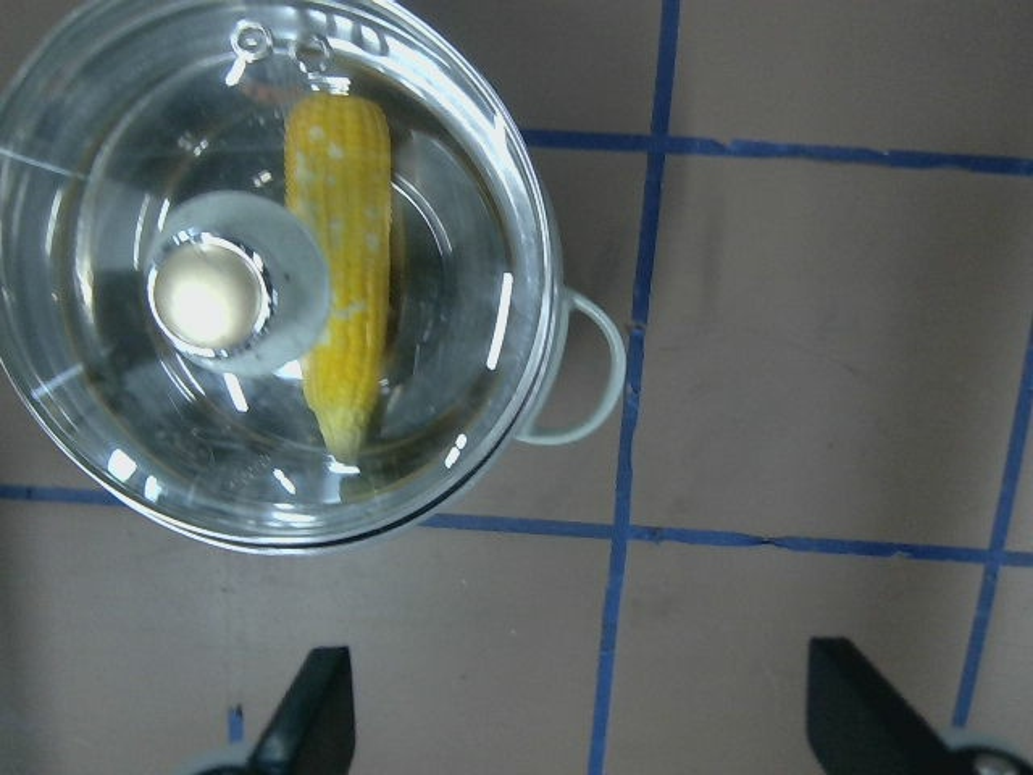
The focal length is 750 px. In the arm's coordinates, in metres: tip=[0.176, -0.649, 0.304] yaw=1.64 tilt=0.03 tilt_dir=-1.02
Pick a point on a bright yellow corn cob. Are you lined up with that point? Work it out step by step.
Bright yellow corn cob: pixel (339, 141)
Spot straight below the gripper: (551, 420)
Gap right in the picture ≈ -0.096 m
Gap up in the picture ≈ 0.149 m
Picture right, in the arm's axes = (cos(yaw), sin(yaw)) = (cos(1.64), sin(1.64)) = (-0.069, 0.998)
Picture up, in the arm's axes = (-sin(yaw), cos(yaw)) = (-0.998, -0.069)
Move = gap right * picture right + gap up * picture up = -0.096 * (-0.069, 0.998) + 0.149 * (-0.998, -0.069) = (-0.142, -0.106) m
Target = tip + move = (0.176, -0.649) + (-0.142, -0.106) = (0.034, -0.755) m
Length of the move = sqrt((-0.142)^2 + (-0.106)^2) = 0.177 m
Lined up (within 0.02 m)? 0.177 >= 0.02, so no
